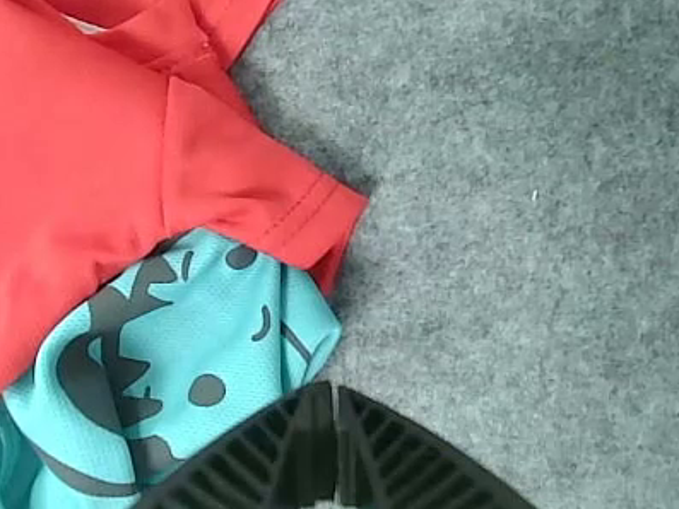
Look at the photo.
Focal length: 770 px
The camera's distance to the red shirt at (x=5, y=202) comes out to 8.6 inches.
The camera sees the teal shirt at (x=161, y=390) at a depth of 8.8 inches.
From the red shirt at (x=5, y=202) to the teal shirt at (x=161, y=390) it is 2.6 inches.
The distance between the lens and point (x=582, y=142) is 9.5 inches.
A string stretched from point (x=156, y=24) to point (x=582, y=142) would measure 5.3 inches.
